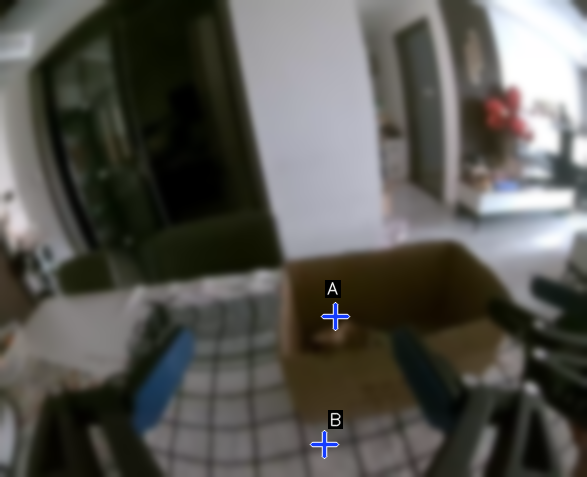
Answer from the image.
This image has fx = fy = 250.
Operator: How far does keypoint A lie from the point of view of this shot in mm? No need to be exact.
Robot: approx. 333 mm
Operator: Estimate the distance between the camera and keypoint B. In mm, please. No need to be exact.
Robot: approx. 214 mm
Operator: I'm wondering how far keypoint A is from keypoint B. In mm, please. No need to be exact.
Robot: approx. 176 mm
